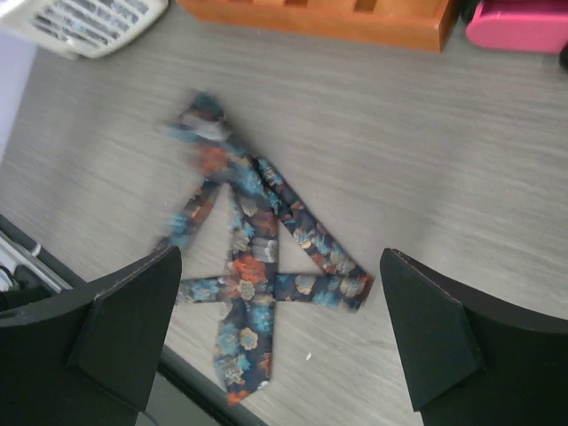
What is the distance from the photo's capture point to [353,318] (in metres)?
0.364

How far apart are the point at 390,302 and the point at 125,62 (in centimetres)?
59.7

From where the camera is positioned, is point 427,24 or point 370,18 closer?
point 427,24

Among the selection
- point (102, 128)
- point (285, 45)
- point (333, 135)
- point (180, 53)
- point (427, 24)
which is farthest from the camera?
point (102, 128)

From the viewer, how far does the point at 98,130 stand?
0.579 meters

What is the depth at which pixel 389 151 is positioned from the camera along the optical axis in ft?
1.198

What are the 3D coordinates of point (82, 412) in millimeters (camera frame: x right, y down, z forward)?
(-48, 47, 81)

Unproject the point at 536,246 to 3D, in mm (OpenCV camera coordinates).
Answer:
(220, 29, 301)

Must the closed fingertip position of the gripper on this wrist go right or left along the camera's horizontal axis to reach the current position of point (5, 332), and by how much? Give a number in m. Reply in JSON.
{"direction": "left", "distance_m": 0.043}

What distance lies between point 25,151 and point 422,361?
0.805 meters

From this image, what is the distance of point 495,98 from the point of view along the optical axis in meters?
0.327

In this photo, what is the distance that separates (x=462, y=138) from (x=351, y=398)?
0.285 metres

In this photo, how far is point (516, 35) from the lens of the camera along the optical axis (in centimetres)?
30.1

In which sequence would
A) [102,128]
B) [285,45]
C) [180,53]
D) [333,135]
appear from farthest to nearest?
[102,128]
[180,53]
[285,45]
[333,135]

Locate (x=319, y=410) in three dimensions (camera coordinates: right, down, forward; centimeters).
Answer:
(3.7, 21.2, 37.0)

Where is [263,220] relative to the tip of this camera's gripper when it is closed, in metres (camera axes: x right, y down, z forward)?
(-0.024, -0.009, 0.264)

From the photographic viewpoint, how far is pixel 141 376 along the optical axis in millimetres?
109

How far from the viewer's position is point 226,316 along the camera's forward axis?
0.427 metres

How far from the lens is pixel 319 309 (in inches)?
15.02

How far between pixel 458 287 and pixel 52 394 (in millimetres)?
102

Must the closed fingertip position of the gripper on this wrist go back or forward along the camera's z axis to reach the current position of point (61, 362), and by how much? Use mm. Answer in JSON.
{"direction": "back", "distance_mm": 79}

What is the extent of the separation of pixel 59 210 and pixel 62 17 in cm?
30.8

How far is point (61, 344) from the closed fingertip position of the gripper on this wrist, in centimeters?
9.0

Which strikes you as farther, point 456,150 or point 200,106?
point 200,106

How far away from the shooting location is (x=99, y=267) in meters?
0.543

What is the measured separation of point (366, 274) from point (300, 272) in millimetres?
75
